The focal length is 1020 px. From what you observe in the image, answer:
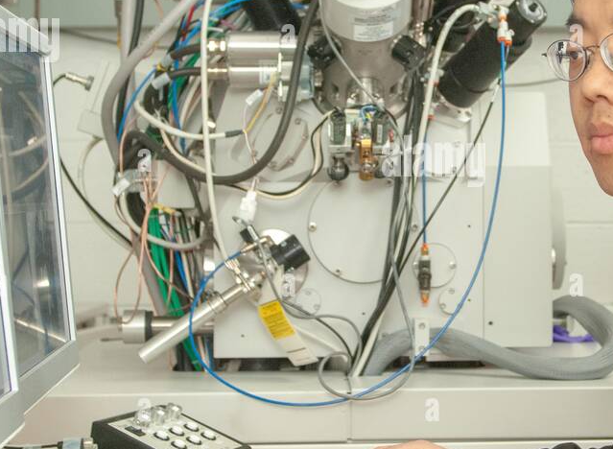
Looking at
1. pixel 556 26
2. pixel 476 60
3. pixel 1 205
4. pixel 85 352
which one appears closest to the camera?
pixel 1 205

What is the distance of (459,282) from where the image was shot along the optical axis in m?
1.64

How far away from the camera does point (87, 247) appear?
268 centimetres

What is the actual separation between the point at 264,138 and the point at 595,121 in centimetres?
73

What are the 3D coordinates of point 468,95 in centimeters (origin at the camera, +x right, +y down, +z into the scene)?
(26, -21, 160)

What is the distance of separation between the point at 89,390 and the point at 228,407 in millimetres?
205

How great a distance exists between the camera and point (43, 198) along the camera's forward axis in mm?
1149

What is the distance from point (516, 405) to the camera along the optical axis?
1.47 meters

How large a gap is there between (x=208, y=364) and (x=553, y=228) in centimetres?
62

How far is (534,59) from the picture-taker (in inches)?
102

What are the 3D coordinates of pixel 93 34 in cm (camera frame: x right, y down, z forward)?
(-53, -48, 265)

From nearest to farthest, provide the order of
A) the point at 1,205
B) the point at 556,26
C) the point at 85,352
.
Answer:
the point at 1,205, the point at 85,352, the point at 556,26

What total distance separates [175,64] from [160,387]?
52 cm

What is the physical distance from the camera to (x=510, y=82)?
8.46 feet

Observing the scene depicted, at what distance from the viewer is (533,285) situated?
164cm

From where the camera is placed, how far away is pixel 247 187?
166cm

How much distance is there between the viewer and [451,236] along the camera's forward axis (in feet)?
5.37

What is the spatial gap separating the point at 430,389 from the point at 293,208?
37 centimetres

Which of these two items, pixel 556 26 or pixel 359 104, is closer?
pixel 359 104

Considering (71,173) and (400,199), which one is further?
(71,173)

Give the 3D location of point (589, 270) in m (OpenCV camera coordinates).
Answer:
(0.74, 0.12, 2.61)

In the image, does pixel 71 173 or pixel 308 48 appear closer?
pixel 308 48

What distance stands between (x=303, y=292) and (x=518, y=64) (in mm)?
1166
